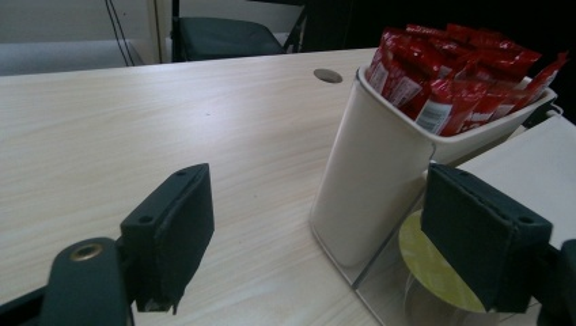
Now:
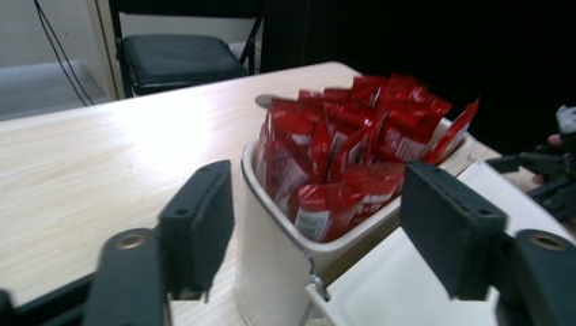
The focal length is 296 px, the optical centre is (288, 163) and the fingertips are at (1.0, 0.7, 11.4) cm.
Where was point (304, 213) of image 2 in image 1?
[432, 104]
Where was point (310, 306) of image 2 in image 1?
[421, 193]
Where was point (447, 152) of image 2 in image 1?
[531, 100]
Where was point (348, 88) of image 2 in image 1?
[445, 31]
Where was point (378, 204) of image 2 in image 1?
[477, 123]
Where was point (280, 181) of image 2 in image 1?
[391, 96]
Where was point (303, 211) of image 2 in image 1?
[431, 101]
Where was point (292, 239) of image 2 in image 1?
[414, 130]
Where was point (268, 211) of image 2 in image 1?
[388, 109]
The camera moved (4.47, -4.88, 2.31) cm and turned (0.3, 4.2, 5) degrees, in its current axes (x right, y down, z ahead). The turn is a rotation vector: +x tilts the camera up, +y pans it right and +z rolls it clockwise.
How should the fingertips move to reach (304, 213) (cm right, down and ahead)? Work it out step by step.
Match in image 1: (432, 104)
Lens distortion: small
With the camera's turn undone = (432, 104) rotated by (-0.3, -4.2, -5) degrees = (401, 96)
Parallax in y = 96 − 213 = -117 px
Pixels from centre = 96 − 163 = -67 px
Depth = (focal length × move down − pixels from centre × move ahead) / parallax = (296 × (-4.88) − (-67) × 2.31) / (-117) = (-1444.48 − (-154.77)) / (-117) = -1289.71 / (-117) = 11.0 cm
Right of the camera = (x − centre x) × depth / focal length = (304 − 288) × 11.0 / 296 = 0.6 cm
Down from the camera = (y − centre y) × depth / focal length = (213 − 163) × 11.0 / 296 = 1.9 cm
Offset = (right, down, depth) − fingertips = (0.6, 1.9, 11.0) − (1.0, 0.7, 11.4) = (-0.4, 1.2, -0.4) cm
Would the fingertips close on that exact spot? yes
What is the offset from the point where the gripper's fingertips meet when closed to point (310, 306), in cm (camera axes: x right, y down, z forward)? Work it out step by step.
Match in image 1: (421, 193)
Lens distortion: small
With the camera's turn undone = (421, 193) rotated by (-0.3, -4.2, -5) degrees = (398, 183)
Parallax in y = 183 − 306 = -123 px
Pixels from centre = 183 − 163 = 20 px
Depth = (focal length × move down − pixels from centre × move ahead) / parallax = (296 × (-4.88) − 20 × 2.31) / (-123) = (-1444.48 − 46.2) / (-123) = -1490.68 / (-123) = 12.1 cm
Right of the camera = (x − centre x) × depth / focal length = (310 − 288) × 12.1 / 296 = 0.9 cm
Down from the camera = (y − centre y) × depth / focal length = (306 − 163) × 12.1 / 296 = 5.8 cm
Offset = (right, down, depth) − fingertips = (0.9, 5.8, 12.1) − (1.0, 0.7, 11.4) = (-0.1, 5.1, 0.7) cm
Would the fingertips close on that exact spot? no
